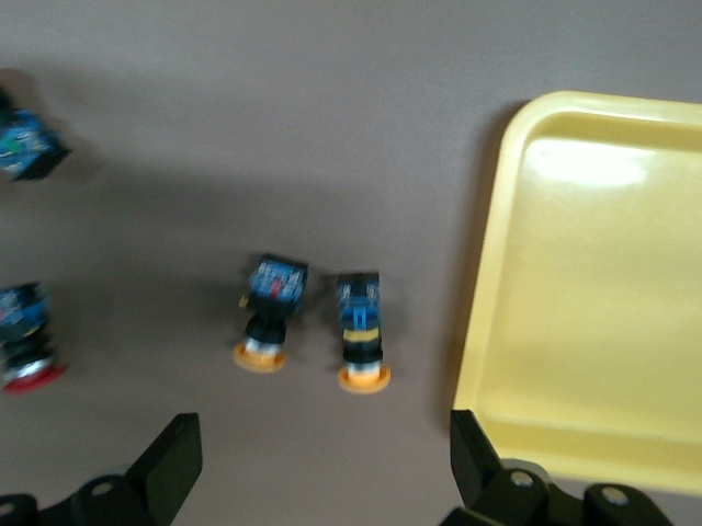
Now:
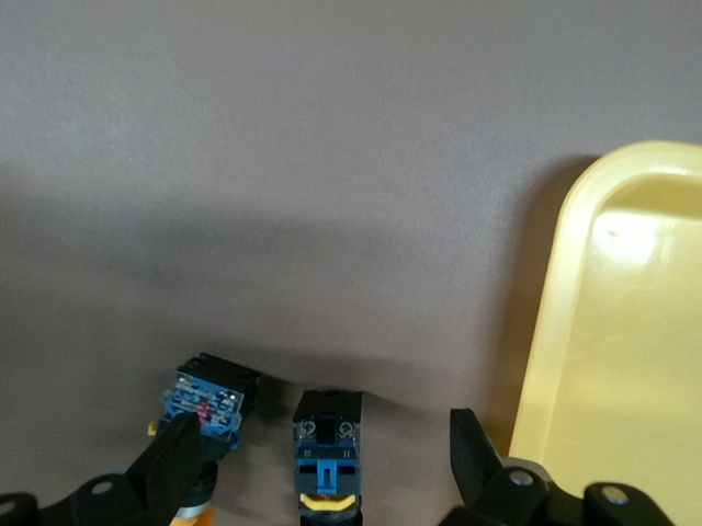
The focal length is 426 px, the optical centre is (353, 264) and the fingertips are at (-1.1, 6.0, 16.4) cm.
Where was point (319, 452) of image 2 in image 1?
[354, 305]
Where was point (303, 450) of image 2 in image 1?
[343, 305]
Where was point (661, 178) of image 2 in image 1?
[568, 115]
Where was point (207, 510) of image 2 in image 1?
[281, 353]
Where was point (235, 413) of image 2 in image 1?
[297, 286]
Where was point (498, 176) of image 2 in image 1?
[465, 118]
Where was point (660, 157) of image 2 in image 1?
[566, 101]
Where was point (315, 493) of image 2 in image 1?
[353, 330]
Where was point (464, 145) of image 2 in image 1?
[441, 97]
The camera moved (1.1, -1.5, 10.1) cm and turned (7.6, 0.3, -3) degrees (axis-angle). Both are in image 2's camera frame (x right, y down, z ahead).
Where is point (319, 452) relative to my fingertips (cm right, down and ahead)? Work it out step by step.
Match in image 1: (354, 305)
Lens distortion: small
Without the rotation = (354, 305) rotated by (-7.6, -0.3, 3) degrees = (348, 363)
Disparity in y = 363 - 452 = -89 px
Pixels from centre = 363 - 264 = 99 px
Depth = (focal length * move down - pixels from centre * move ahead) / disparity = (426 * (-1.5) - 99 * 10.1) / (-89) = (-639 - 999.9) / (-89) = -1638.9 / (-89) = 18.4 cm
Right of the camera = (x - centre x) * depth / focal length = (319 - 353) * 18.4 / 426 = -1.5 cm
Down from the camera = (y - centre y) * depth / focal length = (452 - 264) * 18.4 / 426 = 8.1 cm
Offset = (right, down, depth) - fingertips = (-1.5, 8.1, 18.4) - (-1.1, 6.0, 16.4) = (-0.4, 2.1, 2.0) cm
Between the fingers? no
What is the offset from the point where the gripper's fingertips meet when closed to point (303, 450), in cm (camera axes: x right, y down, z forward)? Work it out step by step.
Match in image 1: (343, 305)
Lens distortion: small
Without the rotation = (343, 305) rotated by (-7.6, -0.3, 3) degrees = (337, 362)
Disparity in y = 362 - 450 = -88 px
Pixels from centre = 362 - 264 = 98 px
Depth = (focal length * move down - pixels from centre * move ahead) / disparity = (426 * (-1.5) - 98 * 10.1) / (-88) = (-639 - 989.8) / (-88) = -1628.8 / (-88) = 18.5 cm
Right of the camera = (x - centre x) * depth / focal length = (303 - 353) * 18.5 / 426 = -2.2 cm
Down from the camera = (y - centre y) * depth / focal length = (450 - 264) * 18.5 / 426 = 8.1 cm
Offset = (right, down, depth) - fingertips = (-2.2, 8.1, 18.5) - (-1.1, 6.0, 16.4) = (-1.1, 2.1, 2.1) cm
Between the fingers? no
